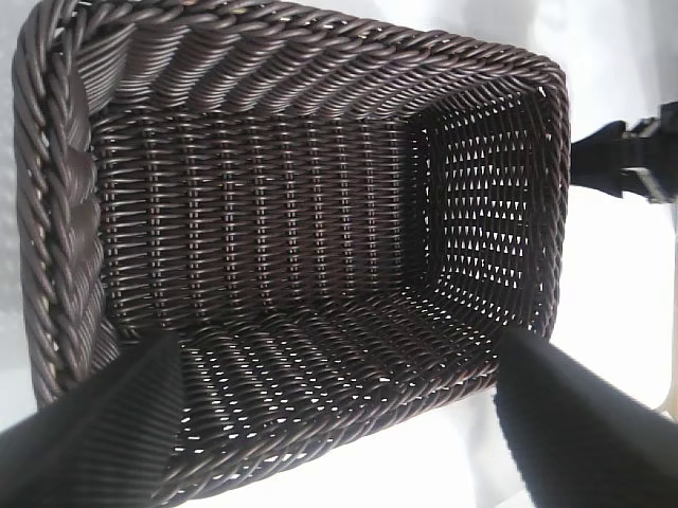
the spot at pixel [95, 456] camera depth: 77 millimeters.
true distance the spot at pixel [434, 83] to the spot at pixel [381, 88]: 28 millimeters.
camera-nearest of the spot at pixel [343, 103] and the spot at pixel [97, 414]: The spot at pixel [97, 414].
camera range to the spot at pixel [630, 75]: 581 millimeters.
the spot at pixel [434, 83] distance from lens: 288 millimeters.
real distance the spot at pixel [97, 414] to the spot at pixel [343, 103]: 255 millimeters.
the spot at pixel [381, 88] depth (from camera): 288 millimeters.
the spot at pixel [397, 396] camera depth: 270 millimeters.
